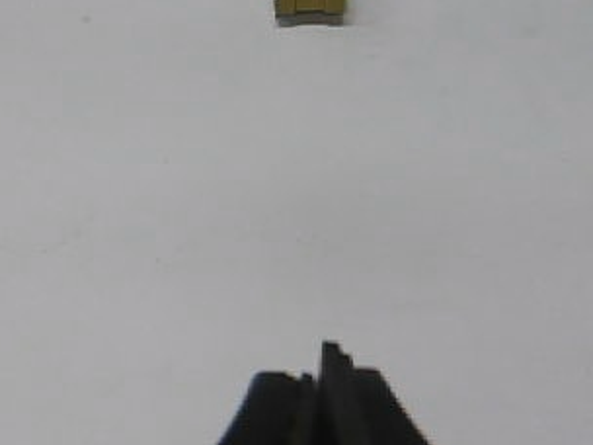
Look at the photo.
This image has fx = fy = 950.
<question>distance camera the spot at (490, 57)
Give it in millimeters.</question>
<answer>~447 millimetres</answer>
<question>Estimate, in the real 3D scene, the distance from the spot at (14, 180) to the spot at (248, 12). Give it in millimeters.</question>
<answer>~141 millimetres</answer>
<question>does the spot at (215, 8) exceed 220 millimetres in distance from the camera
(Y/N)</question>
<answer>Y</answer>
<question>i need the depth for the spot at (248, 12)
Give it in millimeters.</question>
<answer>~463 millimetres</answer>
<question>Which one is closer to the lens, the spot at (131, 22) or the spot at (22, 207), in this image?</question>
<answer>the spot at (22, 207)</answer>
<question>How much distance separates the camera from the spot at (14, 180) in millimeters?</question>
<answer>~399 millimetres</answer>
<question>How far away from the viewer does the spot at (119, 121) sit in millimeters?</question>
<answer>~419 millimetres</answer>
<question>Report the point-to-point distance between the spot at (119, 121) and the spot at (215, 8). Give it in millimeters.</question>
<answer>~84 millimetres</answer>
